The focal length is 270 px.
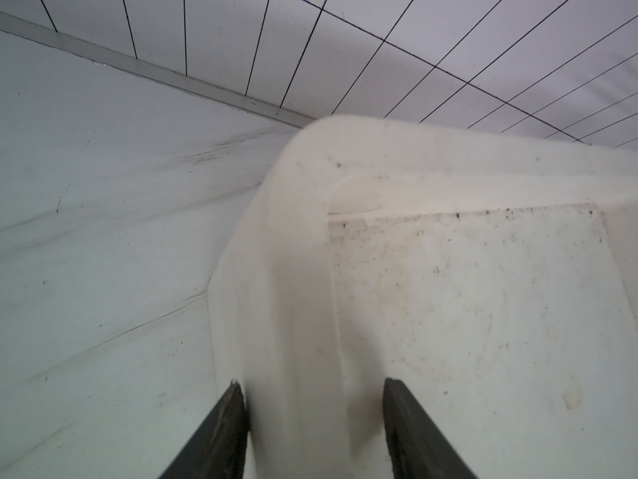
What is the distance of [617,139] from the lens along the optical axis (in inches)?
17.55

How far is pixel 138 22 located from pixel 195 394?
37.8 centimetres

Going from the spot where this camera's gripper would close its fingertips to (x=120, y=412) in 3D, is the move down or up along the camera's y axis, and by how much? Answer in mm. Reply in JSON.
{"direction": "down", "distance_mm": 99}

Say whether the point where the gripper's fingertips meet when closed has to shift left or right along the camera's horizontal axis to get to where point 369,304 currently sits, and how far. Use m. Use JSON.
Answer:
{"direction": "right", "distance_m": 0.023}

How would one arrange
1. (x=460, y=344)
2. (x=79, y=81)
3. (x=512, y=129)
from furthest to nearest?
(x=512, y=129)
(x=79, y=81)
(x=460, y=344)

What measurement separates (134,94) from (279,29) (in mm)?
179

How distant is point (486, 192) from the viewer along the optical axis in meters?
0.11

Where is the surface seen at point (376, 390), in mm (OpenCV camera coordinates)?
(21, 51, 98)

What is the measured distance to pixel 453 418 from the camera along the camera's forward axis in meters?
0.11

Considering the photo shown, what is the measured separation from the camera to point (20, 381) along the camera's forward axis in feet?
0.70

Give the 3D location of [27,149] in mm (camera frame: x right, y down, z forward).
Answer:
(-282, -81, 247)

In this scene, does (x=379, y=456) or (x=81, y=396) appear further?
(x=81, y=396)

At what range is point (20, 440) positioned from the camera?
0.21 metres

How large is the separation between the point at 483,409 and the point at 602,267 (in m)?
0.13

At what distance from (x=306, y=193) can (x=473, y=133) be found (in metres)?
0.07

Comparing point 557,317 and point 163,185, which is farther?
point 163,185

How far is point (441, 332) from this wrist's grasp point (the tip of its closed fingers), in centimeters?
5.9

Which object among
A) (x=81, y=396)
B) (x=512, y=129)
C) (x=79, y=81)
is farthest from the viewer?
(x=512, y=129)

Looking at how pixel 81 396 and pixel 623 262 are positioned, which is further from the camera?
pixel 81 396

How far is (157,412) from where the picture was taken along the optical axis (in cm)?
25.1

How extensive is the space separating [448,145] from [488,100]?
14.78 inches

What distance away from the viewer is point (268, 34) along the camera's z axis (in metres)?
0.30

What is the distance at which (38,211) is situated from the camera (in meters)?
0.24

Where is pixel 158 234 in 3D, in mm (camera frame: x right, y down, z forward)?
(-173, -4, 281)

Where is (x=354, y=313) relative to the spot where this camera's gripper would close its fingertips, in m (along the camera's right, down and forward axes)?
(0.017, -0.025, 0.007)

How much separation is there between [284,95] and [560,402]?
1.297 ft

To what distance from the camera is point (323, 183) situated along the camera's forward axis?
7.1 centimetres
